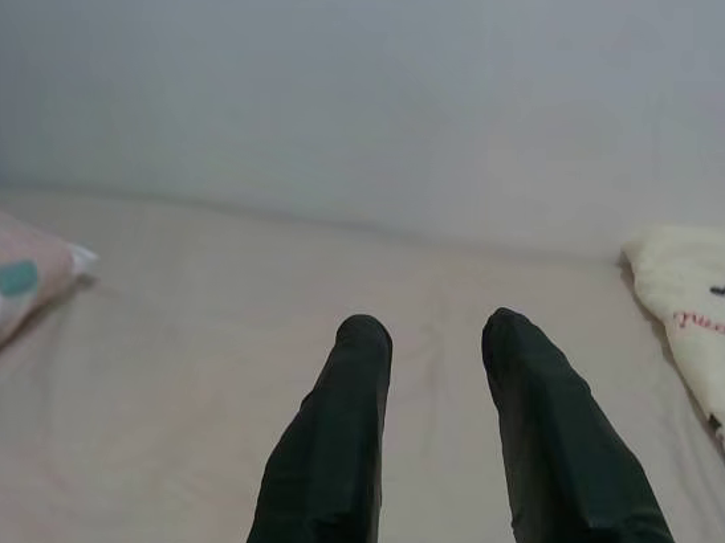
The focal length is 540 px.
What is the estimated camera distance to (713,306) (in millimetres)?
731

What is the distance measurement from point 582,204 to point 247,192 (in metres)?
0.571

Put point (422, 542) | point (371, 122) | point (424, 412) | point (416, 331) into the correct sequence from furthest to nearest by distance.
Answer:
point (371, 122)
point (416, 331)
point (424, 412)
point (422, 542)

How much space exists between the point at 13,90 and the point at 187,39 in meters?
0.333

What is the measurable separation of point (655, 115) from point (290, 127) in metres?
0.563

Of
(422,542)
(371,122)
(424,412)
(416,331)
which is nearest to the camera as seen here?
(422,542)

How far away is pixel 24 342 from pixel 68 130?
1.494ft

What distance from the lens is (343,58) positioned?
0.836 m

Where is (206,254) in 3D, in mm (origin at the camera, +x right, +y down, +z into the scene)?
(-242, -25, 850)

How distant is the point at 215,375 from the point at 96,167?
55.8 cm

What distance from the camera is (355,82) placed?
848 mm

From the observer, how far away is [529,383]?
78mm

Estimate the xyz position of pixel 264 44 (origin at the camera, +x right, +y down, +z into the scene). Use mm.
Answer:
(-151, -352, 849)

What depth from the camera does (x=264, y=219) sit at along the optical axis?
95.7cm

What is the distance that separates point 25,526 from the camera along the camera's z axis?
18.71 inches

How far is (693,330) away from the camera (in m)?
0.690

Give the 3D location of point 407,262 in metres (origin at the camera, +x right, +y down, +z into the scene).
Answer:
(0.073, -0.013, 0.872)

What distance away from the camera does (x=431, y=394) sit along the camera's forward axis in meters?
0.633

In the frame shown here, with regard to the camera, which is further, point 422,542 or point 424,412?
point 424,412

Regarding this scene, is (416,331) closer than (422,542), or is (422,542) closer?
(422,542)

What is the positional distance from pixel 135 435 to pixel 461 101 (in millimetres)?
637

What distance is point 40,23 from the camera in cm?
89.0

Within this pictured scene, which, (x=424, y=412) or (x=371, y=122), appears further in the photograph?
(x=371, y=122)
